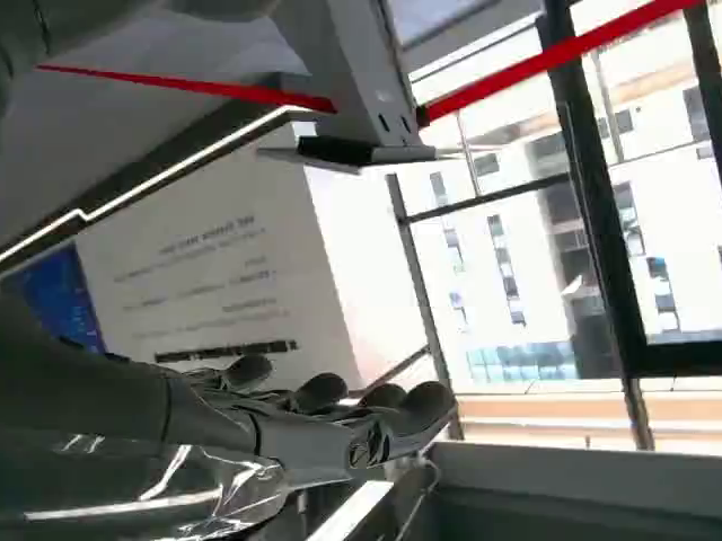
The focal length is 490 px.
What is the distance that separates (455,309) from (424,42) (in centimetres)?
200.7

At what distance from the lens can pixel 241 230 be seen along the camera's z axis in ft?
11.49

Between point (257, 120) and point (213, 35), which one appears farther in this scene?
point (257, 120)

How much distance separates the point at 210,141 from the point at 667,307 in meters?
3.22

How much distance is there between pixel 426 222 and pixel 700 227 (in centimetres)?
177.1

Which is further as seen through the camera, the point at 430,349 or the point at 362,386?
the point at 430,349

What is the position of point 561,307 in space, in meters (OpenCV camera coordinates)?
(1.423, 0.263, 3.602)

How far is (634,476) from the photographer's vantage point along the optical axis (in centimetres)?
289.9

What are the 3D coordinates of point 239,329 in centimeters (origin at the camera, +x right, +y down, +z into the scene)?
(-93.0, 45.3, 366.9)

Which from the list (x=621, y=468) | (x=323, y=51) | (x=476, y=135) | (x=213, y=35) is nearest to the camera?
(x=323, y=51)

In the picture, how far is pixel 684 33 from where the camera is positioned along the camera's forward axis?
9.427 ft

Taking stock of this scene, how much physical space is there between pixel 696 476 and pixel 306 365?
2.32 m

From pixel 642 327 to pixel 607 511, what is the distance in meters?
1.13

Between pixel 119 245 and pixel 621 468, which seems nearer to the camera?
pixel 621 468

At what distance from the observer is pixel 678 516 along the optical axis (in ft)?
9.23

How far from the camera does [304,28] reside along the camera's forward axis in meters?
1.18

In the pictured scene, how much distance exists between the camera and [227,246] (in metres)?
3.60

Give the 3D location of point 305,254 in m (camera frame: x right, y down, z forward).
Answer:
(-0.377, -0.109, 3.241)

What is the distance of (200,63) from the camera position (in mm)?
2591

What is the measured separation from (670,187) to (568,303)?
3.230 ft

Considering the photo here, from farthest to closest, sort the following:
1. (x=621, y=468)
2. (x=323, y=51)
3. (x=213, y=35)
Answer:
(x=621, y=468) > (x=213, y=35) > (x=323, y=51)

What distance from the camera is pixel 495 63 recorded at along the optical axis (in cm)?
354.1

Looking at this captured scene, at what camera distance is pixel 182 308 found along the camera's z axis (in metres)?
4.00
